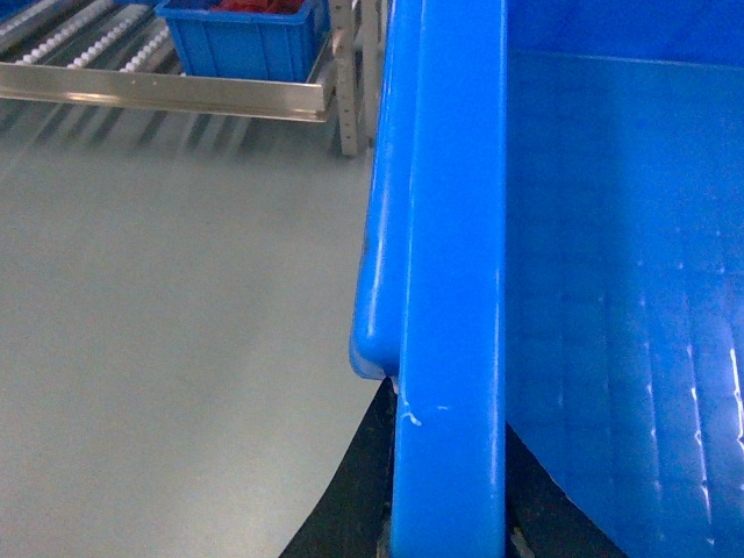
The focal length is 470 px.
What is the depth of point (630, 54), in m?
0.274
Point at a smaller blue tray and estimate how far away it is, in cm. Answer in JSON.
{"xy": [243, 41], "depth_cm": 110.8}
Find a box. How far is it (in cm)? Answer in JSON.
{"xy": [605, 291], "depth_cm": 23.5}
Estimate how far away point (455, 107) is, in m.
0.076
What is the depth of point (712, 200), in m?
0.251
